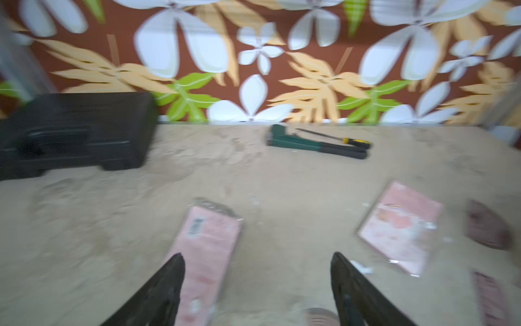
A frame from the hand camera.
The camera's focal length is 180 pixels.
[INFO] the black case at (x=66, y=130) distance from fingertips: 39.8 cm
